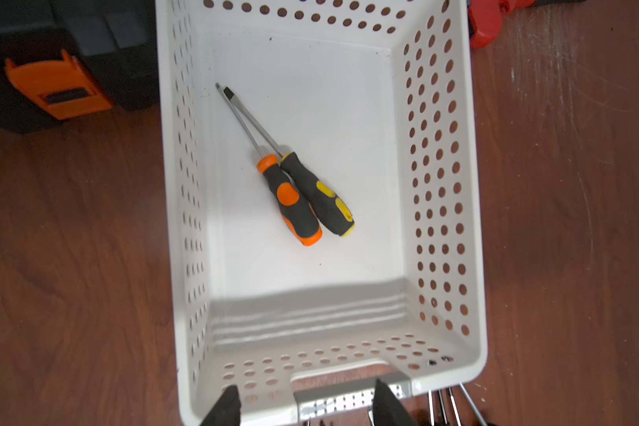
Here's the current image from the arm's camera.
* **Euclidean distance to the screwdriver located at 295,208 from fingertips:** 152 mm
